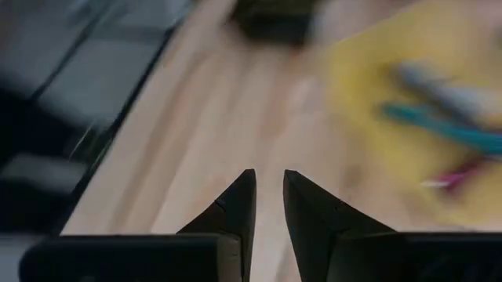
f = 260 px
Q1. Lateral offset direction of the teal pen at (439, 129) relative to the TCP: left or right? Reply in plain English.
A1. Right, no doubt.

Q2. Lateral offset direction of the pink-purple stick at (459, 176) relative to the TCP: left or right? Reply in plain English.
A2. Right, no doubt.

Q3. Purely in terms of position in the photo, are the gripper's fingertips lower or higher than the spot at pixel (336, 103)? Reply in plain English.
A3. The gripper's fingertips are lower in the photo.

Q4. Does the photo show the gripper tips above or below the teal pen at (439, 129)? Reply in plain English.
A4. In the photo, the gripper tips are below the teal pen at (439, 129).

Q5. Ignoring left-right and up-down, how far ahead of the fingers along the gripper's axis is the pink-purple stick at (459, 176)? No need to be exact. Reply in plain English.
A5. Around 158 millimetres to go.

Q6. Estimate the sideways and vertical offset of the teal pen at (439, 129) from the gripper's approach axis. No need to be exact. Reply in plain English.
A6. The in-plane displacement from the gripper axis to the teal pen at (439, 129) amounts to 223 millimetres to the right and 41 millimetres down.

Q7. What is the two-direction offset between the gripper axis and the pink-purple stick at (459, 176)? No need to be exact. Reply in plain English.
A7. Go 226 millimetres to the right and 83 millimetres down.

